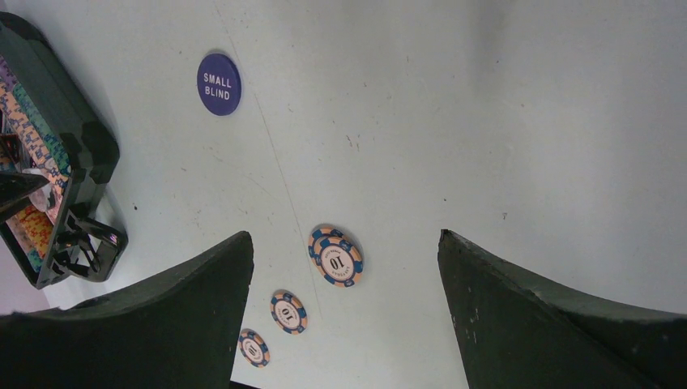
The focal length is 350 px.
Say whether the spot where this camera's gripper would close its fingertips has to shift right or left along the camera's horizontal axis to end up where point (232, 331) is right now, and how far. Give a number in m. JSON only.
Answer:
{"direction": "left", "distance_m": 0.038}

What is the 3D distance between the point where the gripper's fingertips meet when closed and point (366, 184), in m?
0.090

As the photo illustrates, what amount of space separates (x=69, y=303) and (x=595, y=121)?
0.784 m

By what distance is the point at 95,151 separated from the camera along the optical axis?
354 millimetres

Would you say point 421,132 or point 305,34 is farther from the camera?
point 305,34

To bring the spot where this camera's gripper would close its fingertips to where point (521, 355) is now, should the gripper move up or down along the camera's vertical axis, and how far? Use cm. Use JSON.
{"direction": "down", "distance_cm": 1.9}

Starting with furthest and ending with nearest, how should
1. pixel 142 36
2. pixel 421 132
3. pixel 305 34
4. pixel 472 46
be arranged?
pixel 142 36, pixel 305 34, pixel 421 132, pixel 472 46

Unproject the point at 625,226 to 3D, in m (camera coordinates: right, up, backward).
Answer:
(0.135, -0.015, -0.168)

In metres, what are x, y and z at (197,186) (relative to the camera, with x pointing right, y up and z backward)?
(-0.141, 0.009, -0.330)

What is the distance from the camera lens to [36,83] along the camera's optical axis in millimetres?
364

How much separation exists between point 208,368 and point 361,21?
19.3cm

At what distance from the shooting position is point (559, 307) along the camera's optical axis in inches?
2.63

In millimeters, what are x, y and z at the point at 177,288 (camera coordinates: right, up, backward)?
(-40, -22, -83)

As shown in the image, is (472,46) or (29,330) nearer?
(29,330)

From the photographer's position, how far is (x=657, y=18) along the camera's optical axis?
0.469 feet

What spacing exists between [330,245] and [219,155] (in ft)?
0.423

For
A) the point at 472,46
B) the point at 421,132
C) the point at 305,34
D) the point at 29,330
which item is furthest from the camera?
the point at 305,34

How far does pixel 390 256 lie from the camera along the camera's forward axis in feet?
0.792

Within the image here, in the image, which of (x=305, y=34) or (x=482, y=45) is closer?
(x=482, y=45)

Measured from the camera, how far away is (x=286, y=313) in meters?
0.311

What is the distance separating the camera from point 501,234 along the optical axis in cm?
19.9

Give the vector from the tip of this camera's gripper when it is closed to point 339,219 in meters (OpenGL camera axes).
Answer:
(-0.004, 0.000, -0.105)

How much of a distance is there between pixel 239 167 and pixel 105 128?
0.200 metres

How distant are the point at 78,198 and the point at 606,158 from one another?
1.566ft

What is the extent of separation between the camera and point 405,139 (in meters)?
0.212

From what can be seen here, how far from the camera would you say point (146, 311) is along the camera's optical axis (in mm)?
69

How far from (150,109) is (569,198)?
0.353 metres
